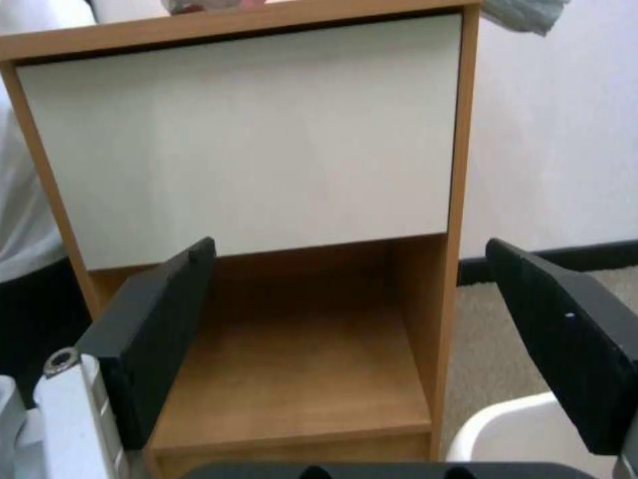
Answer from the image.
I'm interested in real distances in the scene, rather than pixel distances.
d(point (349, 401), point (246, 281)): 32 centimeters
point (246, 281) distance from viewpoint: 68 centimeters
point (8, 120) / point (273, 289) distance: 43 centimeters
sensor-to-point (273, 289) distance: 65 centimeters
point (8, 120) camera distance: 31 centimeters
point (349, 401) depth: 45 centimeters
point (190, 387) distance from point (448, 346): 37 centimeters
depth at point (332, 109): 26 centimeters
